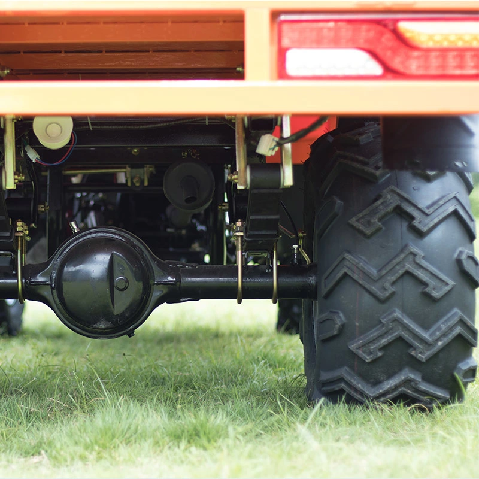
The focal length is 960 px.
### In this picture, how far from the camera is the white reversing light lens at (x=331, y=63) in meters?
1.26 metres from the camera.

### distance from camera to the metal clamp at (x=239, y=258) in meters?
It's about 1.59 metres away.

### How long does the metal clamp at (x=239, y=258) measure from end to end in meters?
It's about 0.14 metres long.

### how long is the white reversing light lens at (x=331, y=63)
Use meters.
I'd say 0.13 metres.

